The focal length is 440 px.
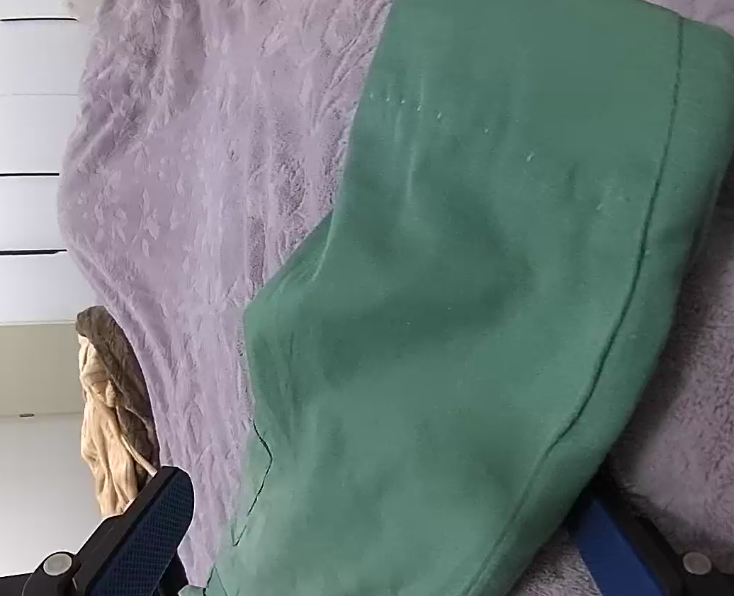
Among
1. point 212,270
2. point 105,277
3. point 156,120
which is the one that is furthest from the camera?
point 105,277

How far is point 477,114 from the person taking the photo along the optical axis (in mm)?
100

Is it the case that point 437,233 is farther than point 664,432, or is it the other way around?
point 437,233

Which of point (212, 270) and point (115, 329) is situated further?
point (115, 329)

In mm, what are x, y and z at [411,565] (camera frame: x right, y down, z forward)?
(14, 85, 121)

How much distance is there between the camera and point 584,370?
0.258 feet

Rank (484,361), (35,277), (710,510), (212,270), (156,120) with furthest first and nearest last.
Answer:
(35,277)
(156,120)
(212,270)
(484,361)
(710,510)

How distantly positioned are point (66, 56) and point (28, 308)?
1.137 metres

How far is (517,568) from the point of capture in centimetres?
9.4

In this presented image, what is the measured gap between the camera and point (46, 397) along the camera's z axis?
206.7 centimetres

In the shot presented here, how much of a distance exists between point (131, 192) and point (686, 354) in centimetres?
59.1

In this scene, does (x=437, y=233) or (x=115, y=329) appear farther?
(x=115, y=329)

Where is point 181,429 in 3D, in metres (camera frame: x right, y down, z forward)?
(-0.215, 0.147, 0.458)

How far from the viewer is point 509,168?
9.4 cm

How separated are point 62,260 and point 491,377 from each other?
81.40 inches

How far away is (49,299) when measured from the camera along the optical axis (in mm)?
1654

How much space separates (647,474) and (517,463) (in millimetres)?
31

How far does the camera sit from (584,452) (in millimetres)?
79

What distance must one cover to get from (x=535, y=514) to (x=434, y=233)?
7.3 cm

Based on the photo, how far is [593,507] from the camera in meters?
0.079

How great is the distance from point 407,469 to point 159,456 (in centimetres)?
65.3

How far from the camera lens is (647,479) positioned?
7.7 centimetres

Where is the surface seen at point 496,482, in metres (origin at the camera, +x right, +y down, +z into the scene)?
(0.031, 0.044, 0.097)
